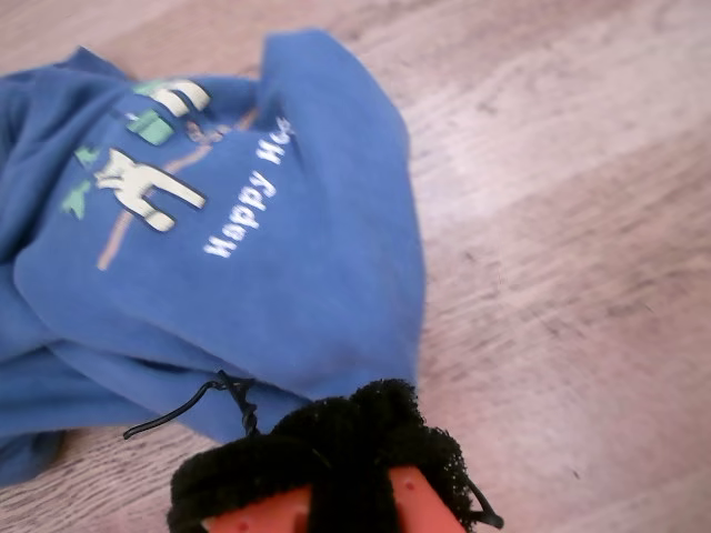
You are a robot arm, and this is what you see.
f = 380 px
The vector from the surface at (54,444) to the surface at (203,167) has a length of 186 millimetres.
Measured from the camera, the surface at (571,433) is 178 millimetres away.
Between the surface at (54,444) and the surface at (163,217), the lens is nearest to the surface at (163,217).
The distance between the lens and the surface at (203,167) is 149 millimetres.
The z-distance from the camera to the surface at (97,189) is 151 millimetres.
